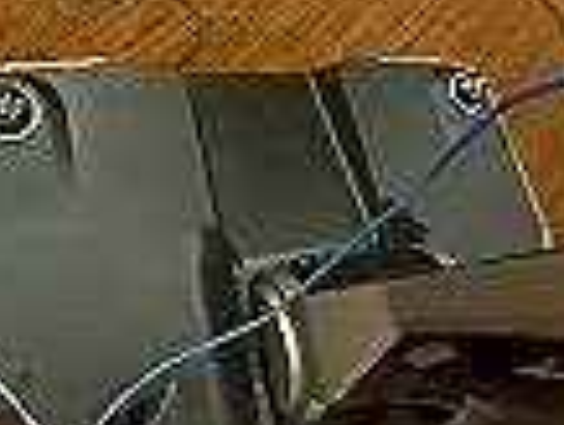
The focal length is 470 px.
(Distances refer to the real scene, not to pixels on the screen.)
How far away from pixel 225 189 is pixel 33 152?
182 mm

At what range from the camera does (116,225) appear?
1.328ft

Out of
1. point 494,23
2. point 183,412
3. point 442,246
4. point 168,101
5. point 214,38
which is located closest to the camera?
point 183,412

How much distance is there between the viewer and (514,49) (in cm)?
112.6

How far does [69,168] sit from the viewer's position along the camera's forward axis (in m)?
0.405

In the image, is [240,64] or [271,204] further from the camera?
[240,64]

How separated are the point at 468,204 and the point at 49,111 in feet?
1.567

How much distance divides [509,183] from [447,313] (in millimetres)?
432

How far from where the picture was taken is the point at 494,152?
24.62 inches

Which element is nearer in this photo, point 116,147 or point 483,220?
point 116,147

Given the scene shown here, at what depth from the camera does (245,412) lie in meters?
0.375

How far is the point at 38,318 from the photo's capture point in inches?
14.37

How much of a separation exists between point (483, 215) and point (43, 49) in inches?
26.10

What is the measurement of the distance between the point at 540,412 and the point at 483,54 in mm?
1045

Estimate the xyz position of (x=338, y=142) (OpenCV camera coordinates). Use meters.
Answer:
(0.066, -0.083, 0.563)

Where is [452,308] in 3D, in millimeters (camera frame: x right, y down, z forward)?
(87, 49, 251)

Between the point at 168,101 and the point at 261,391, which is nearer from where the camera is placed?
the point at 261,391

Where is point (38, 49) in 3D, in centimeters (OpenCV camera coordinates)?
(-36.8, -24.8, 68.0)

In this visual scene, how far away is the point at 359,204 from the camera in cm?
54.4

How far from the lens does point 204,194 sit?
0.441m

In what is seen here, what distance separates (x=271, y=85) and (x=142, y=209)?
0.238 m

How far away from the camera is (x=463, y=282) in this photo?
24.6cm

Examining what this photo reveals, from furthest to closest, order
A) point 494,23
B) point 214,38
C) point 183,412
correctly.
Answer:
1. point 494,23
2. point 214,38
3. point 183,412
